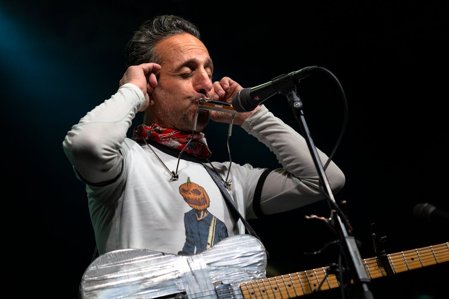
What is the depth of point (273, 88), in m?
1.913
